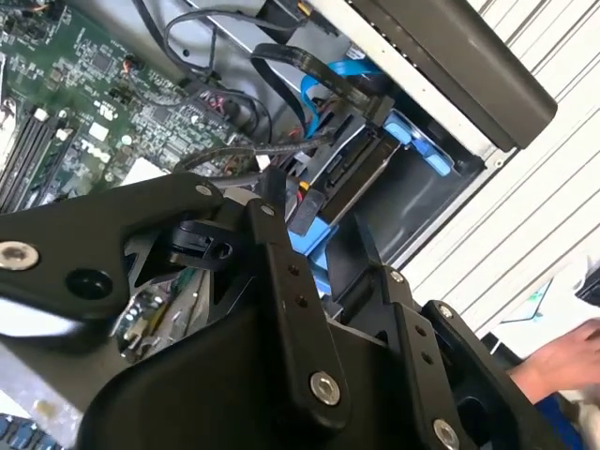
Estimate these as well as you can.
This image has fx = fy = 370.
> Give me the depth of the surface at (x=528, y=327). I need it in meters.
Looks like 0.632 meters.
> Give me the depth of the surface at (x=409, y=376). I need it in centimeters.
It's roughly 7.5 centimeters from the lens.
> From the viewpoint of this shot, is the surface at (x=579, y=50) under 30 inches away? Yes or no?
yes
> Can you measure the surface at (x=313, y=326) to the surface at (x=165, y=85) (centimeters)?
29.8 centimeters
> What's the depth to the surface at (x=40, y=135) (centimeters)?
Approximately 30.1 centimeters.
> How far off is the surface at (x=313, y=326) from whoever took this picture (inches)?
2.9 inches.
